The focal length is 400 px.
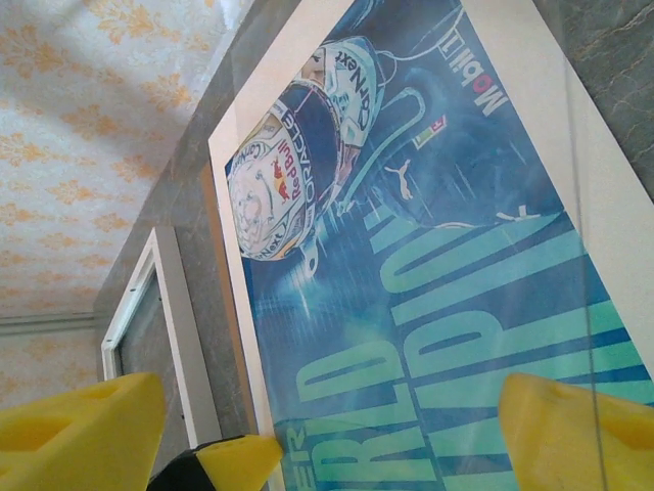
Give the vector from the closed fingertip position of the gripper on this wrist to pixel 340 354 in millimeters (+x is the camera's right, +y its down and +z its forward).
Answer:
(6, 37, 163)

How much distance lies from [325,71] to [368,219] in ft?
0.37

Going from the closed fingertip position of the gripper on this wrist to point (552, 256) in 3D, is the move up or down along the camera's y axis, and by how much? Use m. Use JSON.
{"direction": "up", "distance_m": 0.029}

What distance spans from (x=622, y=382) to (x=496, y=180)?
92 millimetres

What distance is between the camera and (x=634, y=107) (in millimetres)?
143

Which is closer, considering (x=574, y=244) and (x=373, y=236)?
(x=574, y=244)

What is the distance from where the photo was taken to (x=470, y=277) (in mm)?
189

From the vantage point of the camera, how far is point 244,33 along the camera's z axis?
375 millimetres

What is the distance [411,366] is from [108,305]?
0.73 metres

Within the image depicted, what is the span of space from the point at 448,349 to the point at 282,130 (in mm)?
207

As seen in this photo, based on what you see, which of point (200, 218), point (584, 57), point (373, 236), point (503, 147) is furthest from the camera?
point (200, 218)

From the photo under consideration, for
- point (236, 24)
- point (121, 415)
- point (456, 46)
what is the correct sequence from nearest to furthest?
point (121, 415), point (456, 46), point (236, 24)

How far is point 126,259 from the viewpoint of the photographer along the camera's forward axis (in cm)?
67.6

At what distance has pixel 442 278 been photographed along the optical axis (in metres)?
0.20

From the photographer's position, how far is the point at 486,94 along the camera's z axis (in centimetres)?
18.6

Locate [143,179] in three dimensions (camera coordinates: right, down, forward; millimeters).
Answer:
(-262, -87, 555)

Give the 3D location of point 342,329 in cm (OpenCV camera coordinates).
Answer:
(0.7, 5.6, 25.6)

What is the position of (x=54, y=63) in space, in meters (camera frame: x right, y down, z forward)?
(-0.261, -0.168, 0.373)

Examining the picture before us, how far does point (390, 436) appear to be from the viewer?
22.2 centimetres

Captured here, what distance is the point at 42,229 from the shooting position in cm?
59.5

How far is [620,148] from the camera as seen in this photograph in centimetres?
14.5

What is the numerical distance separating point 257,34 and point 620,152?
0.32 metres

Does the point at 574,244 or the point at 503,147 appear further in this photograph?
the point at 503,147

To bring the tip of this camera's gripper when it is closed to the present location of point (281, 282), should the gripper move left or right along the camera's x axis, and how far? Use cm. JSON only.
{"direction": "left", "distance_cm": 3.9}

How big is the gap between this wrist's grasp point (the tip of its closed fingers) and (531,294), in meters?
0.11

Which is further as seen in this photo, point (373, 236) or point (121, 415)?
point (373, 236)

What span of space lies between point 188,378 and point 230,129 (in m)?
0.25
